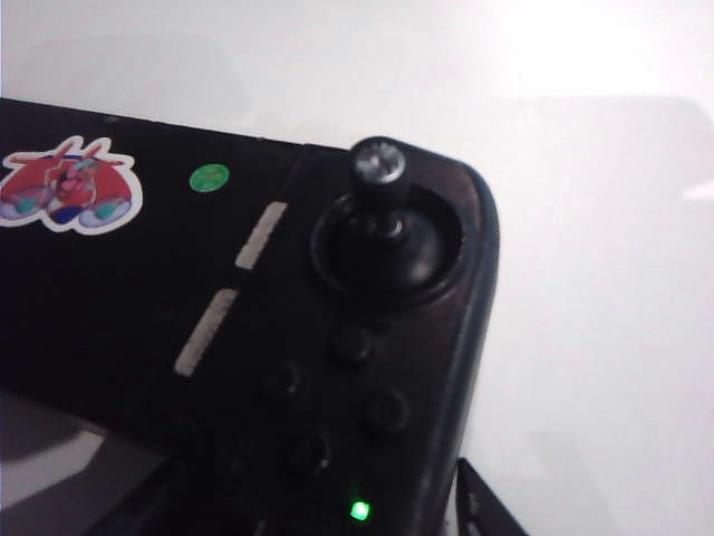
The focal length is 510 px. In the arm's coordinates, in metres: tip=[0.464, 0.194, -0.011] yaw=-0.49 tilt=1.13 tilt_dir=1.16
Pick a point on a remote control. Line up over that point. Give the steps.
Remote control: pixel (261, 307)
Spot straight below the gripper: (316, 463)
Error right in the image ≈ -0.009 m
Error up in the image ≈ 0.026 m
Image right, in the arm's axes = (cos(yaw), sin(yaw)) = (cos(-0.49), sin(-0.49)) = (0.882, -0.471)
Image up, in the arm's axes = (-sin(yaw), cos(yaw)) = (0.471, 0.882)
Move = error right · image right + error up · image up = -0.009 · (0.882, -0.471) + 0.026 · (0.471, 0.882) = (0.004, 0.027) m
Goal = tip + move = (0.464, 0.194) + (0.004, 0.027) = (0.468, 0.221) m
Length of the move = √(0.004² + 0.027²) = 0.027 m
Lined up to begin with (within 0.02 m)? 0.027 ≥ 0.02, so no
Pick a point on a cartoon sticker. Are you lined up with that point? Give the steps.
Cartoon sticker: pixel (70, 187)
Spot straight below the gripper: (316, 463)
Error right in the image ≈ -0.063 m
Error up in the image ≈ 0.063 m
Image right, in the arm's axes = (cos(yaw), sin(yaw)) = (cos(-0.49), sin(-0.49)) = (0.882, -0.471)
Image up, in the arm's axes = (-sin(yaw), cos(yaw)) = (0.471, 0.882)
Move = error right · image right + error up · image up = -0.063 · (0.882, -0.471) + 0.063 · (0.471, 0.882) = (-0.026, 0.085) m
Goal = tip + move = (0.464, 0.194) + (-0.026, 0.085) = (0.438, 0.279) m
Length of the move = √((-0.026)² + 0.085²) = 0.089 m
Lined up (within 0.02 m)? 0.089 ≥ 0.02, so no
